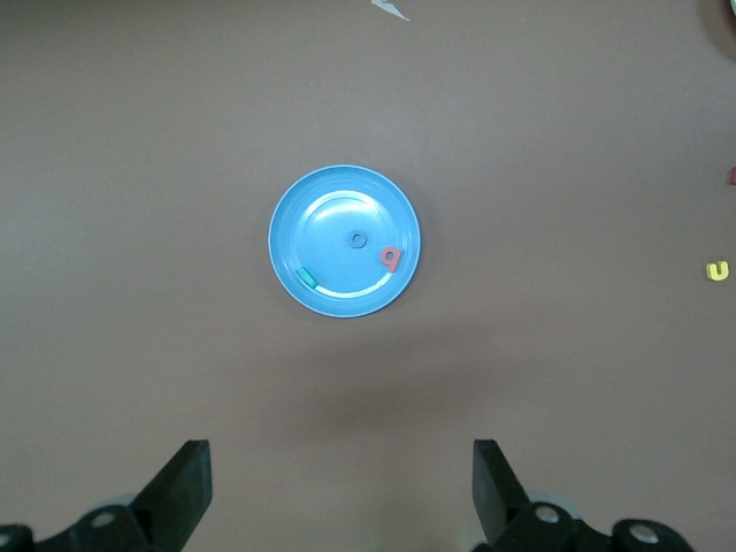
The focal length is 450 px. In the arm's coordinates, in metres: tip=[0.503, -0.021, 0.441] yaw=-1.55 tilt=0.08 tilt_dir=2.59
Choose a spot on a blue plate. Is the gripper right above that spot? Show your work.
Blue plate: at (334, 299)
Spot straight below the gripper: (377, 277)
Gap right in the picture ~ -0.059 m
Gap up in the picture ~ -0.029 m
Picture right, in the arm's axes = (cos(yaw), sin(yaw)) = (cos(-1.55), sin(-1.55)) = (0.021, -1.000)
Picture up, in the arm's axes = (-sin(yaw), cos(yaw)) = (1.000, 0.021)
Move = gap right * picture right + gap up * picture up = -0.059 * (0.021, -1.000) + (-0.029) * (1.000, 0.021) = (-0.030, 0.058) m
New position = tip + move = (0.503, -0.021) + (-0.030, 0.058) = (0.473, 0.037) m
Distance to move = sqrt((-0.030)**2 + 0.058**2) = 0.065 m
Lined up (within 0.02 m)? 0.065 >= 0.02, so no
